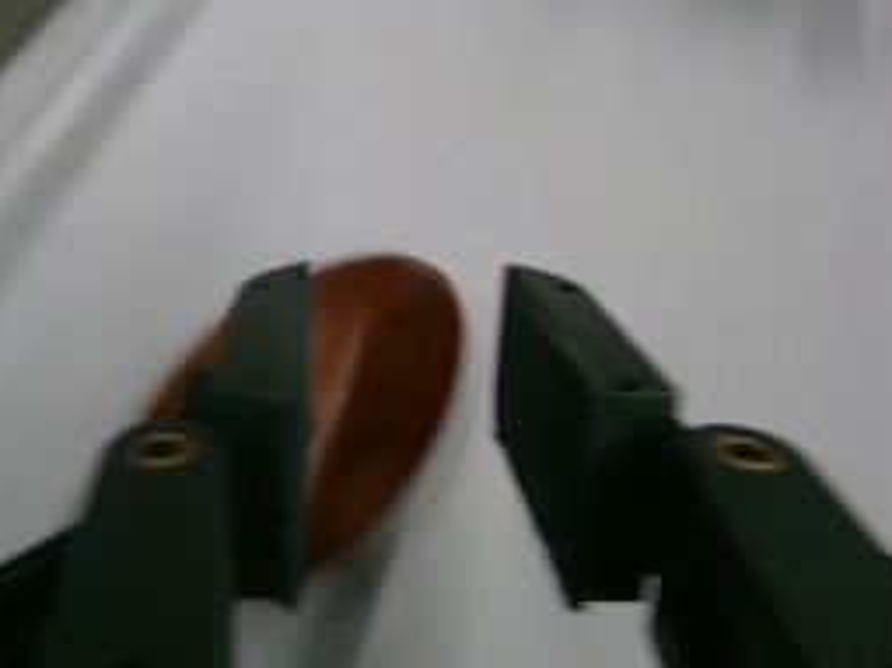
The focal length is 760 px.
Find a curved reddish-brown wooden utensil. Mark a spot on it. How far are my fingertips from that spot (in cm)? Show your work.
Where the fingertips would meet: at (404, 330), depth: about 11.4 cm
Curved reddish-brown wooden utensil: at (386, 313), depth: about 10.9 cm
Forward = object depth - fingertip depth = 10.9 - 11.4 = -0.5 cm
Right of the fingertips: about -0.3 cm
Down from the fingertips: about -0.3 cm
Straight-line distance = sqrt(forward^2 + right^2 + down^2) = sqrt((-0.5)^2 + (-0.3)^2 + (-0.3)^2) = 0.7 cm
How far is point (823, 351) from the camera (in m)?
0.15
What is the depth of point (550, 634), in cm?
12.1
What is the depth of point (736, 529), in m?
0.06
